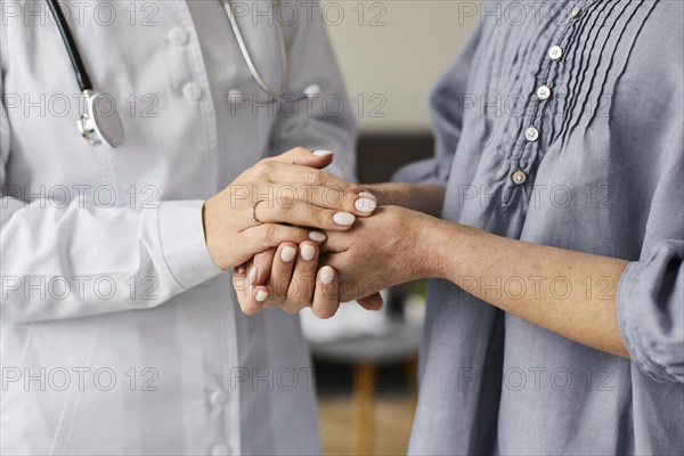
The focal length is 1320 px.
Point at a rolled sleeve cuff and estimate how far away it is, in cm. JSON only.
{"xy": [633, 326], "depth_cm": 116.5}
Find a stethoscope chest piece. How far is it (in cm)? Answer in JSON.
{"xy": [100, 122], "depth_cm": 131.6}
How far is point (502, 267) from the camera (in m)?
1.246
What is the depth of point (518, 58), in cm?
132.1
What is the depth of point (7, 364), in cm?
135.8
